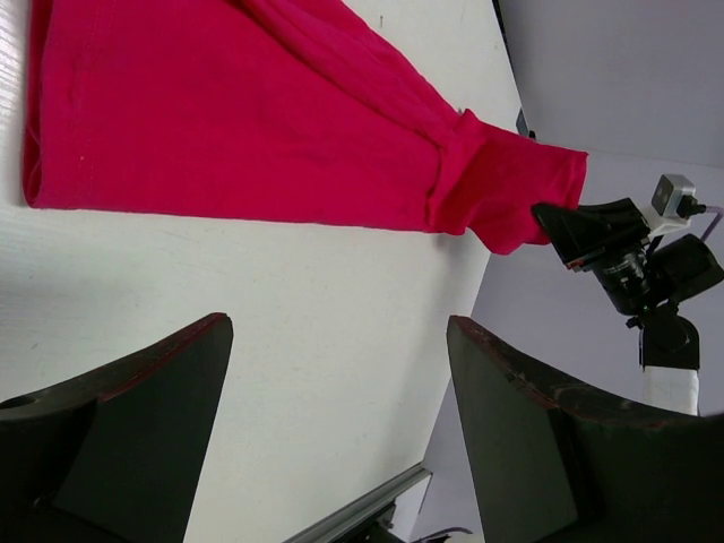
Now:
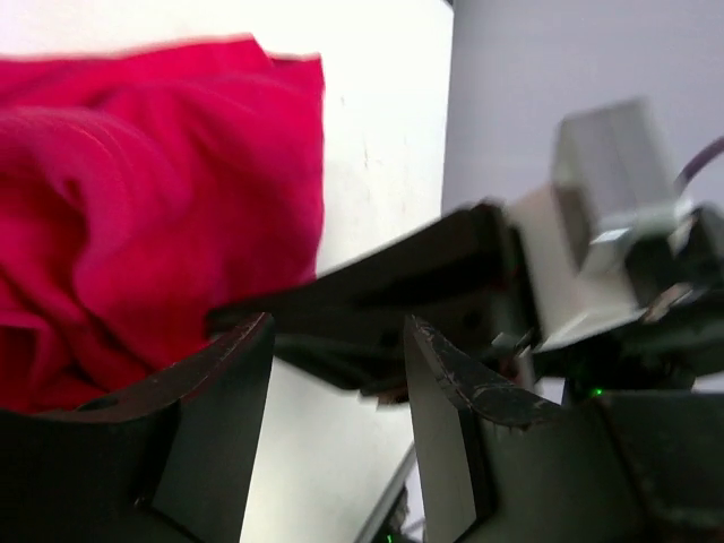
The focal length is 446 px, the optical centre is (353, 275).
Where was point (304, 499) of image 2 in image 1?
[354, 403]
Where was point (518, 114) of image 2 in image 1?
hidden
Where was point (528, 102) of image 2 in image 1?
hidden
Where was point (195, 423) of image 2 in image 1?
on the gripper
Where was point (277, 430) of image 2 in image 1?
[367, 323]
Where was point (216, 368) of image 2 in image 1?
on the gripper
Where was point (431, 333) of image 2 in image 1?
on the gripper
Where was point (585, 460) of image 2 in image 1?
on the gripper
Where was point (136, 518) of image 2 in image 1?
on the gripper
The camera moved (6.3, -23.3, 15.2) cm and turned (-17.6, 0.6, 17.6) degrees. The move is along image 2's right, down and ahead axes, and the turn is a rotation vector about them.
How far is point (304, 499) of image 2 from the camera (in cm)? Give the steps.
Match in image 1: (354, 403)
Lens distortion: small
With the camera's turn undone = (354, 403) rotated by (17.6, -0.6, -17.6) degrees = (366, 259)
Disparity in y = 259 − 499 = -240 px
Pixels from centre = 259 − 275 = -16 px
Depth = (focal length × move down − pixels from centre × move ahead) / disparity = (446 × (-23.3) − (-16) × 15.2) / (-240) = (-10391.8 − (-243.2)) / (-240) = -10148.6 / (-240) = 42.3 cm
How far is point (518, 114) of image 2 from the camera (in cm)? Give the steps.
Match in image 1: hidden, so can't triangulate
Depth ≈ 67.5 cm
